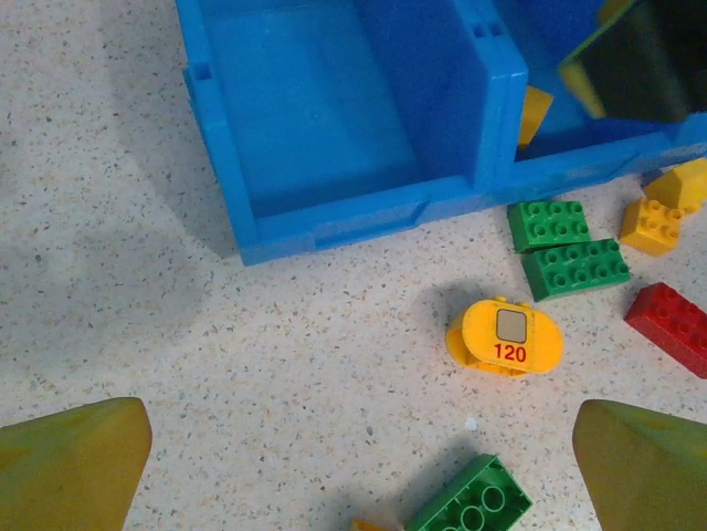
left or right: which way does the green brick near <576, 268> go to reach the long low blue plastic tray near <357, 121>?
left

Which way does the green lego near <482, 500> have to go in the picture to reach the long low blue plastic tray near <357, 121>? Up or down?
up

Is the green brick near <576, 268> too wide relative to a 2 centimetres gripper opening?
yes

